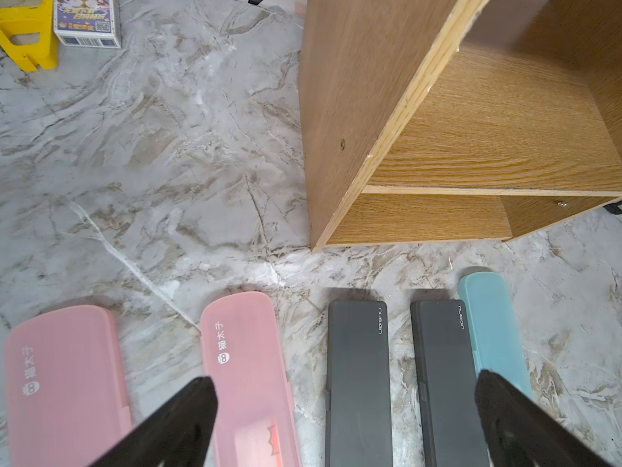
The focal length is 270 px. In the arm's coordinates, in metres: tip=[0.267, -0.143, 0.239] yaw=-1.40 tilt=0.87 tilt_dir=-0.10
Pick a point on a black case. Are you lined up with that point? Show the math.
Black case: pixel (357, 338)
Where the gripper would land if it went straight down: (285, 357)
Error right in the image ≈ 0.074 m
Error up in the image ≈ 0.019 m
Image right, in the arm's axes = (cos(yaw), sin(yaw)) = (cos(-1.40), sin(-1.40)) = (0.170, -0.985)
Image up, in the arm's axes = (-sin(yaw), cos(yaw)) = (0.985, 0.170)
Move = error right · image right + error up · image up = 0.074 · (0.170, -0.985) + 0.019 · (0.985, 0.170) = (0.031, -0.070) m
New position = tip + move = (0.267, -0.143) + (0.031, -0.070) = (0.298, -0.213) m
Length of the move = √(0.031² + (-0.070)²) = 0.077 m
Lined up (within 0.02 m)? 0.077 ≥ 0.02, so no
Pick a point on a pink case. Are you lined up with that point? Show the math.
Pink case: pixel (65, 382)
Where the gripper would land if it went straight down: (285, 357)
Error right in the image ≈ -0.191 m
Error up in the image ≈ -0.014 m
Image right, in the arm's axes = (cos(yaw), sin(yaw)) = (cos(-1.40), sin(-1.40)) = (0.170, -0.985)
Image up, in the arm's axes = (-sin(yaw), cos(yaw)) = (0.985, 0.170)
Move = error right · image right + error up · image up = -0.191 · (0.170, -0.985) + (-0.014) · (0.985, 0.170) = (-0.046, 0.186) m
New position = tip + move = (0.267, -0.143) + (-0.046, 0.186) = (0.221, 0.043) m
Length of the move = √((-0.046)² + 0.186²) = 0.192 m
Lined up (within 0.02 m)? 0.192 ≥ 0.02, so no
